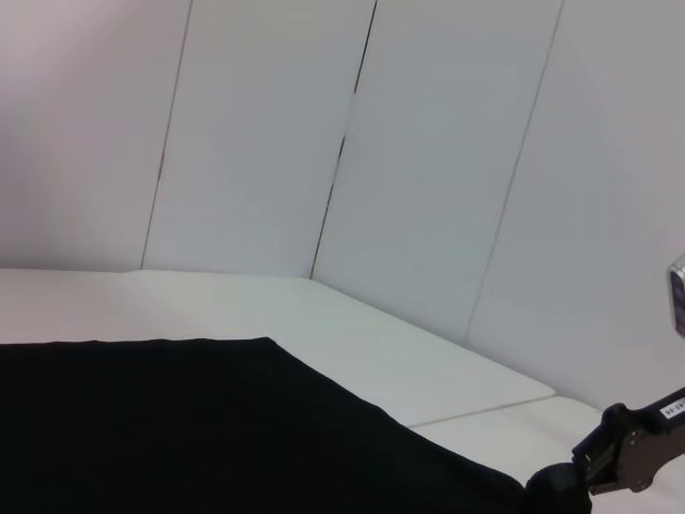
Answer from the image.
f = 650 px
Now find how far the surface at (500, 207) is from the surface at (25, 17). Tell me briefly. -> About 73.5 cm, straight-line.
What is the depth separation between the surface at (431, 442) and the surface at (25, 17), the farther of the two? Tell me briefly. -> By about 19.2 cm.
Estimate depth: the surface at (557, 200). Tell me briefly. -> It's about 99.6 cm away.
